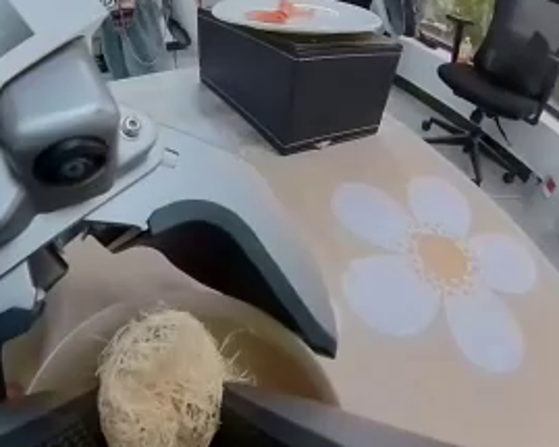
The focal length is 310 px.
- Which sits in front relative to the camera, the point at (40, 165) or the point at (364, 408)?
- The point at (40, 165)
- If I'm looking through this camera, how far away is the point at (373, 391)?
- 0.164 m
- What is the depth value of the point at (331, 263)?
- 0.218 m
